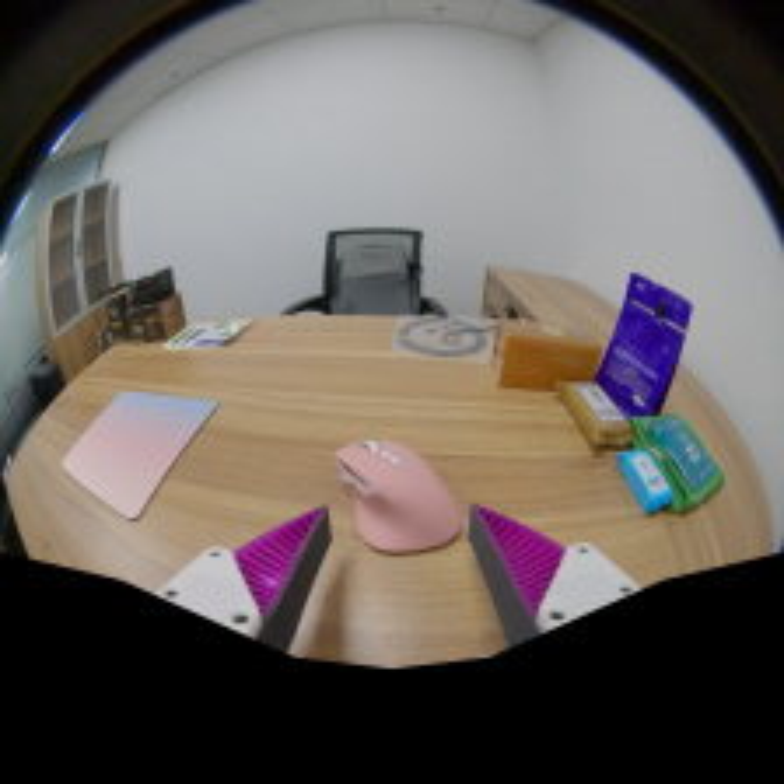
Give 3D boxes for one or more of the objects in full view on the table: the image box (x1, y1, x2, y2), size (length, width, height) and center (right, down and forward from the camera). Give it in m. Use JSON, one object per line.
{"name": "pink computer mouse", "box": [336, 441, 462, 553], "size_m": [0.093, 0.072, 0.044], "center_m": [0.004, 0.080, 0.229]}

